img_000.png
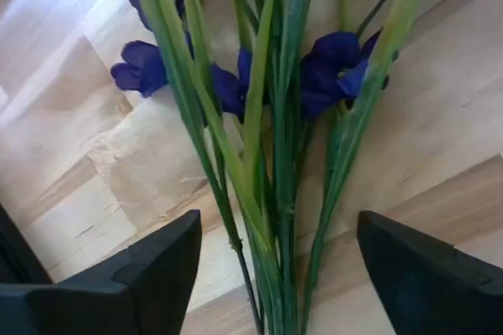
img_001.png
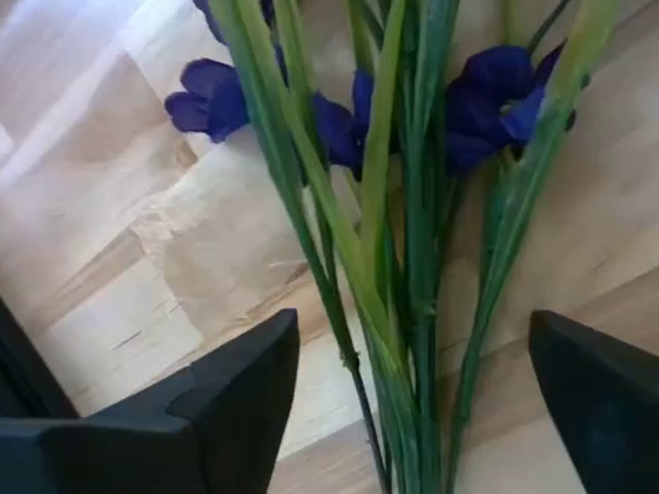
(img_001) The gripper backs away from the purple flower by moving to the left.
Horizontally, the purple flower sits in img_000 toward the right.
